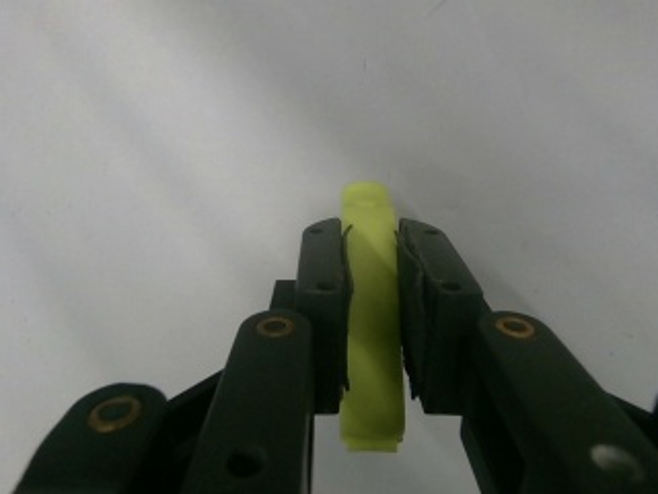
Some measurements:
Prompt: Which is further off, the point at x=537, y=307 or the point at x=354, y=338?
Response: the point at x=537, y=307

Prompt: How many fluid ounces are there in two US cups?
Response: 16 fluid ounces

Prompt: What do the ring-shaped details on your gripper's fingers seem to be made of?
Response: Brass-like metal

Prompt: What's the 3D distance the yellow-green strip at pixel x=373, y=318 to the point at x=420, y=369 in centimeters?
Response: roughly 1.6 centimetres

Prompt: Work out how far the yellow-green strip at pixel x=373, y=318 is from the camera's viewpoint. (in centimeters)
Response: The yellow-green strip at pixel x=373, y=318 sits about 9.0 centimetres away.

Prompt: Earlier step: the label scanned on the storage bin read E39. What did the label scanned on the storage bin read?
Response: The label on the storage bin read E39.

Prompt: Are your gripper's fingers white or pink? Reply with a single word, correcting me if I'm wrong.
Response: Black

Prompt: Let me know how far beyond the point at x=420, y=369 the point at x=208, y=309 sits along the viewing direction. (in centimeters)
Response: The point at x=208, y=309 sits 6.5 centimetres further back.

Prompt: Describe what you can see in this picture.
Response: Two dark gripper fingers are holding a long yellow-green object above a plain, pale surface.

